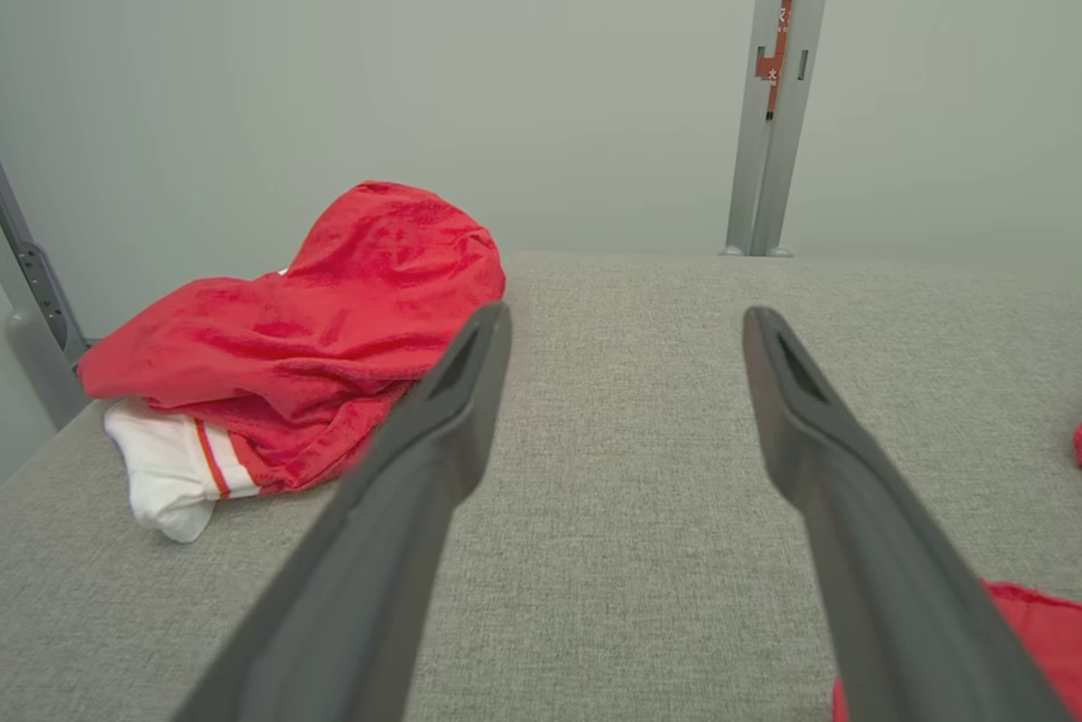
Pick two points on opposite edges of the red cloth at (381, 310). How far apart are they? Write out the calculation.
Real span ~ 17.5 cm
Opposite edges: (196, 417), (494, 246)
Span in the image = sqrt((494 - 196)**2 + (417 - 246)**2) = 344 px
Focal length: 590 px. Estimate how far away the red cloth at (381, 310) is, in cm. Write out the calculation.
Depth = focal length * real span / span in the image = 590 * 17.5 / 344 = 30.0 cm
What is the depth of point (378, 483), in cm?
6.9
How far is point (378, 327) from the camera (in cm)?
31.2
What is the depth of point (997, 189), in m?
0.779
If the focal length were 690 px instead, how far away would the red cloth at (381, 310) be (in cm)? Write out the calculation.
Depth = focal length * real span / span in the image = 690 * 17.5 / 344 = 35.1 cm
